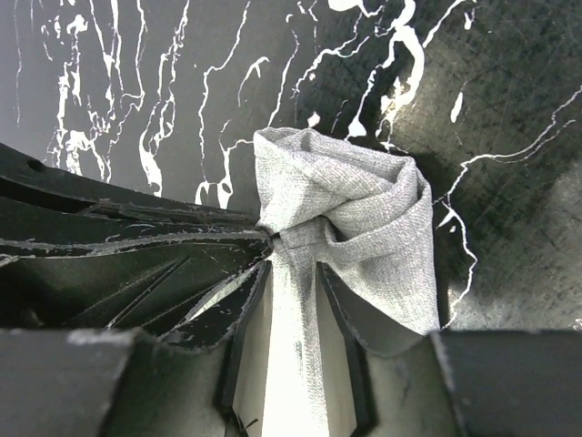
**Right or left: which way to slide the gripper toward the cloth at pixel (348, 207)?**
right

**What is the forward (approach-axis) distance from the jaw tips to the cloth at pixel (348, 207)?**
around 6mm

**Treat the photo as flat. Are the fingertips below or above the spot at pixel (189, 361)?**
above

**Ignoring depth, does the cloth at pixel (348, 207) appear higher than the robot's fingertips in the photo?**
yes

